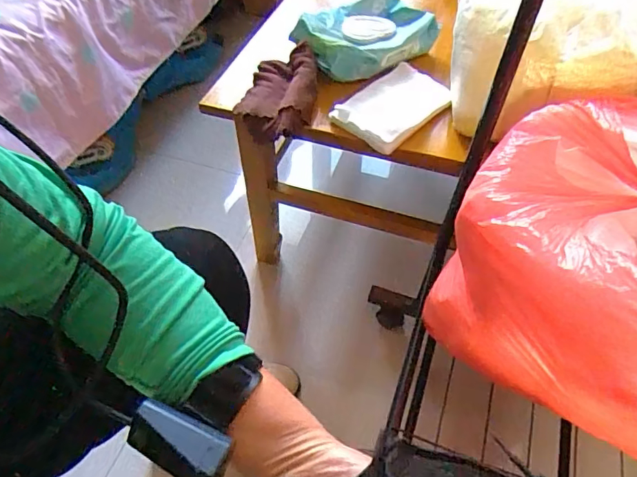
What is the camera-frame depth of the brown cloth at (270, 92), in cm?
67.7
